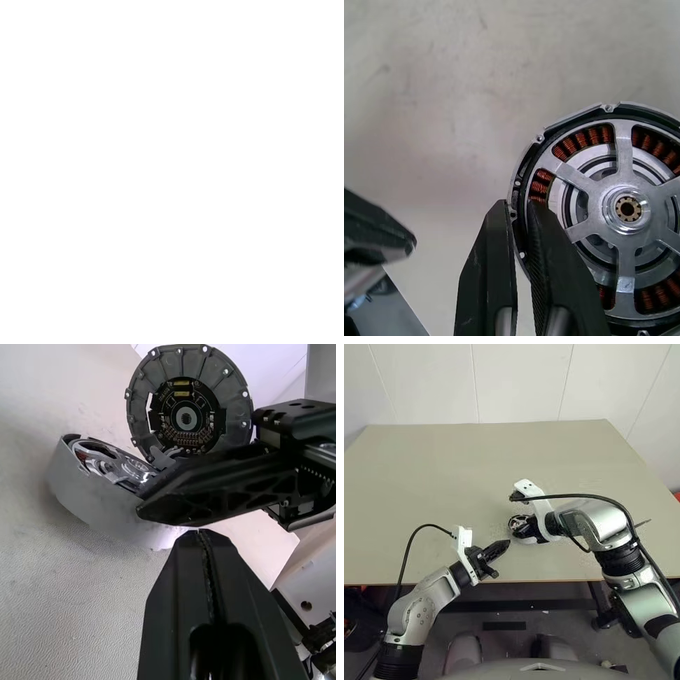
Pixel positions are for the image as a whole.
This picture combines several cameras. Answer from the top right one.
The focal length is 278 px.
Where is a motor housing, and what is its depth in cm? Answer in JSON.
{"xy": [576, 145], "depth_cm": 10.1}
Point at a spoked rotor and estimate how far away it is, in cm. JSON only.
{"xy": [629, 208], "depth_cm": 9.0}
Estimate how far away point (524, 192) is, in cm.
9.7
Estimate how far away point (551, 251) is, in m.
0.070
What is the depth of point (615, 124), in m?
0.096
